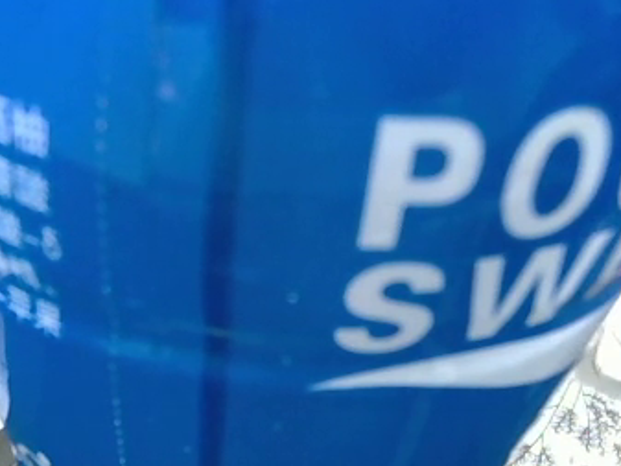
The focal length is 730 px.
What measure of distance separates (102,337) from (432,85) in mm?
28

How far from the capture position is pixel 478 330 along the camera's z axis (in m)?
0.051

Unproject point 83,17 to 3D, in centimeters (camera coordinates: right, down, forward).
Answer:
(-1.2, -1.2, 4.0)

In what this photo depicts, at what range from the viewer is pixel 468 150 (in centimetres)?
4.4

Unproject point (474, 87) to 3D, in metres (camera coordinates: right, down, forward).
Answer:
(0.009, -0.008, 0.042)

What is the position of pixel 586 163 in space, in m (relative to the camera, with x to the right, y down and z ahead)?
(0.017, -0.004, 0.047)

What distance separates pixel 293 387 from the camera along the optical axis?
0.166 ft

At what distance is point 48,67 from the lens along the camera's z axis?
0.041m

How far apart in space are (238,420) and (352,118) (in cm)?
2.4

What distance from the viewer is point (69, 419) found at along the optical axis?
0.056 meters

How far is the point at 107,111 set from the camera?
0.136 ft

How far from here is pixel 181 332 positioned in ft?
0.158

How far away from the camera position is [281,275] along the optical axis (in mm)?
46

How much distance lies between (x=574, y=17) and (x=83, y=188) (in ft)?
0.097

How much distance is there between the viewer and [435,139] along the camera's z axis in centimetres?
4.3

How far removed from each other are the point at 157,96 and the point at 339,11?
1.1 cm

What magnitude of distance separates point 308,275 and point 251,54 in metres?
0.014
